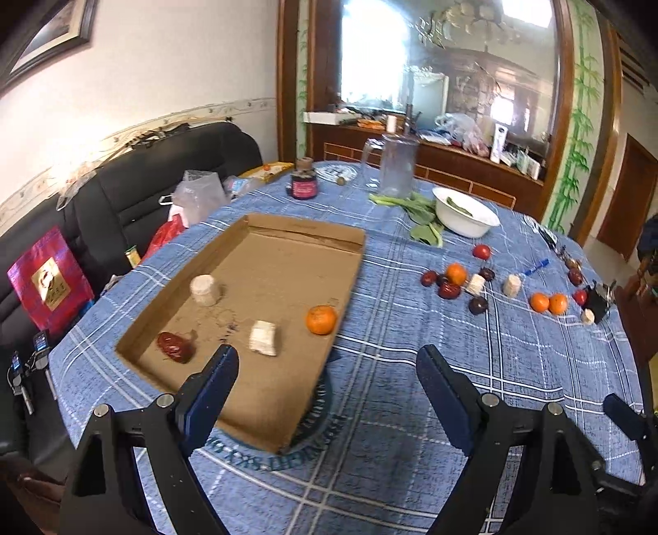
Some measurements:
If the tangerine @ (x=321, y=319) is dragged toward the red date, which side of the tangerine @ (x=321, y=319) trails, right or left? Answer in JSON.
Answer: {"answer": "right"}
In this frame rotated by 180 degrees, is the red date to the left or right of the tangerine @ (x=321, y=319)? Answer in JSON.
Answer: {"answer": "right"}
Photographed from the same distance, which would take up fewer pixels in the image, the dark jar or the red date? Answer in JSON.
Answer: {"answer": "the red date"}
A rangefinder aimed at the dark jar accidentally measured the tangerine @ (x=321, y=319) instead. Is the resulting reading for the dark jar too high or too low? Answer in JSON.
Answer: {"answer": "too low"}
